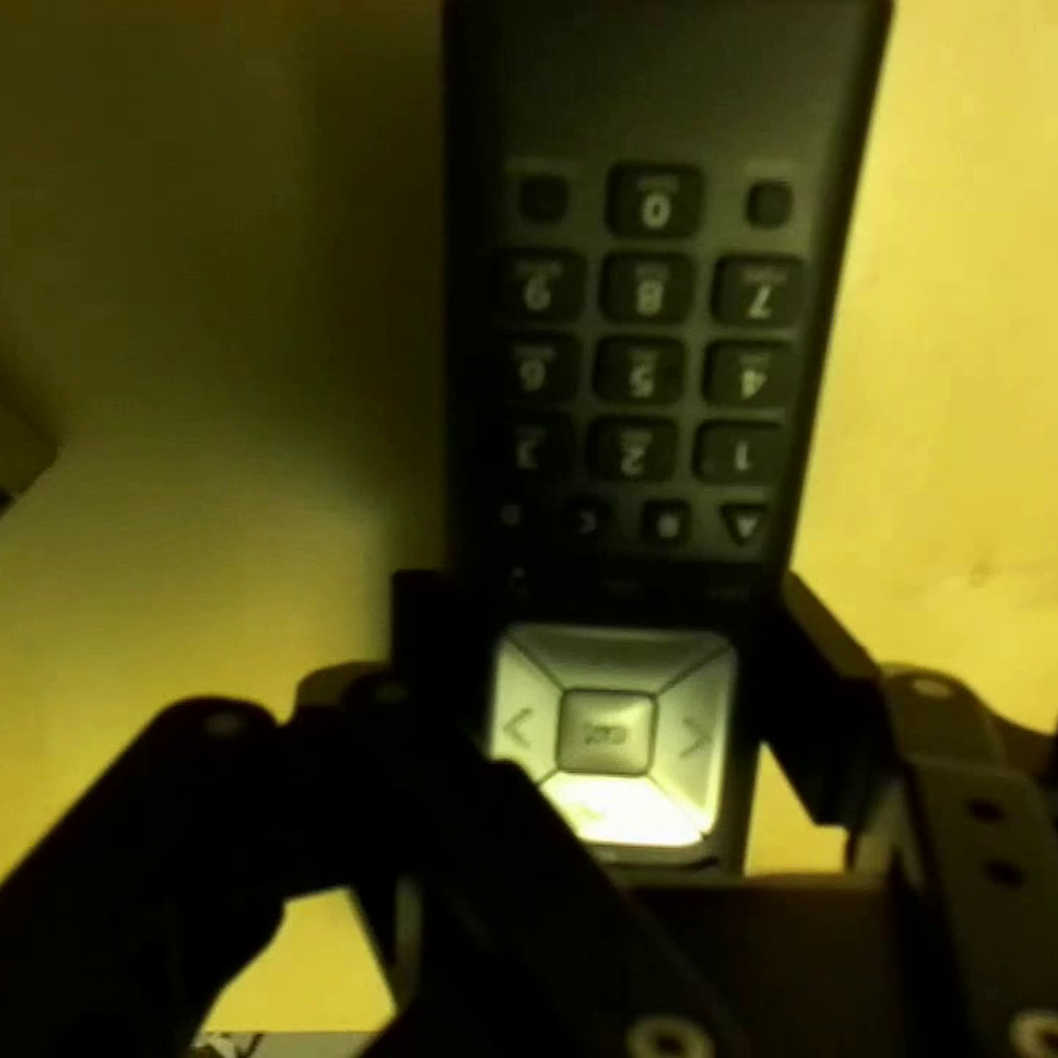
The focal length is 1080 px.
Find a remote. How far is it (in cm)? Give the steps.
Position in the image: (651, 353)
Edges: (448, 433), (810, 433)
Size in pixels = 810 - 448 = 362 px
Actual size ≈ 4.3 cm
Depth = focal length * actual size / size in pixels = 1080 * 4.3 / 362 = 12.8 cm
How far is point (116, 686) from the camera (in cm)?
21.7
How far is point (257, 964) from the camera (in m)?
0.242
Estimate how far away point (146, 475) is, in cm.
20.0
